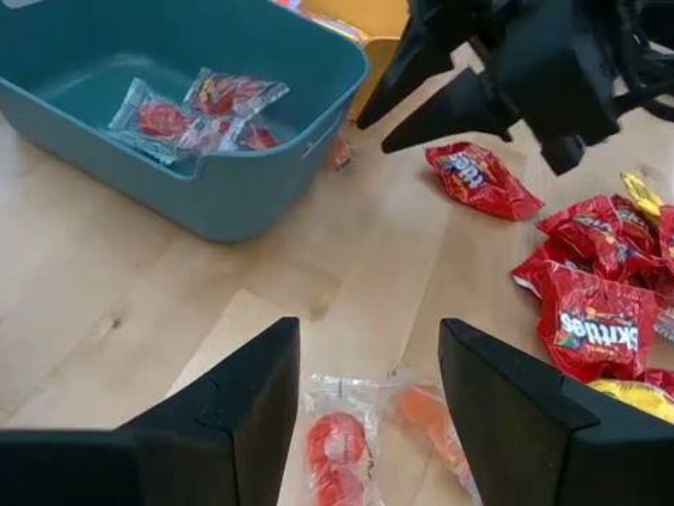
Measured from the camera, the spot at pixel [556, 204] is 0.363 m away.
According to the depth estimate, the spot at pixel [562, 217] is 0.320 m from the camera.
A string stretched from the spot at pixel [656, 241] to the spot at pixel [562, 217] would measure 0.072 m.
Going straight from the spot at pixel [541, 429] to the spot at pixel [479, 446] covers 0.026 m.
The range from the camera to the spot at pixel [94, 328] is 0.211 m.
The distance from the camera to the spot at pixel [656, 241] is 0.324 m.
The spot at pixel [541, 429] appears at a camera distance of 0.065 m.
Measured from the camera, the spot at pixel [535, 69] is 0.183 m away.
